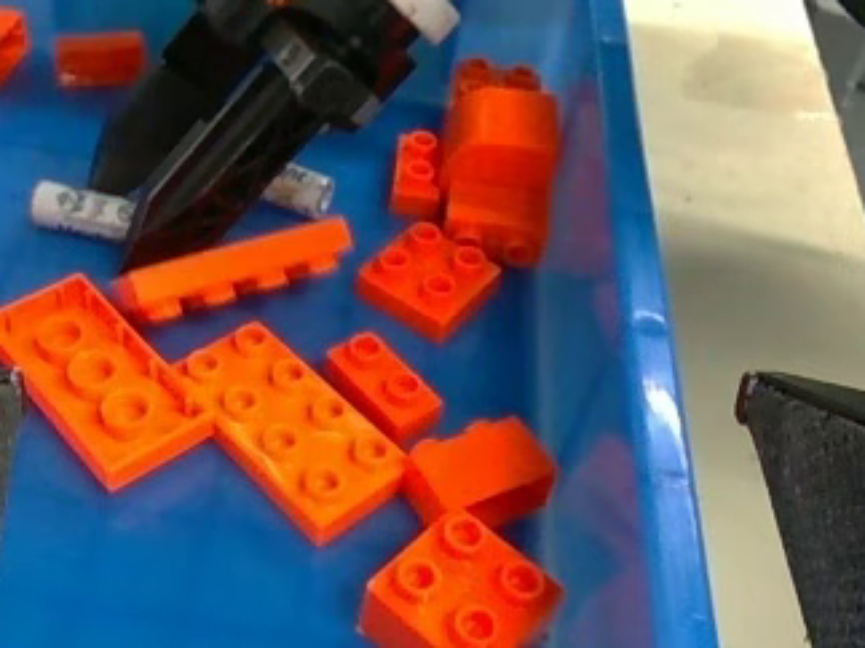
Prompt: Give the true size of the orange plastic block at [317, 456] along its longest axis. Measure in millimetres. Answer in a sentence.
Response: The true length of the orange plastic block at [317, 456], not its pixel size, is 58 mm.

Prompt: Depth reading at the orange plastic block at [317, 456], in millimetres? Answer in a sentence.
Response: In camera coordinates, the orange plastic block at [317, 456] has a depth of 245 mm.

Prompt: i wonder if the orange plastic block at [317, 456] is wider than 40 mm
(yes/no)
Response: No

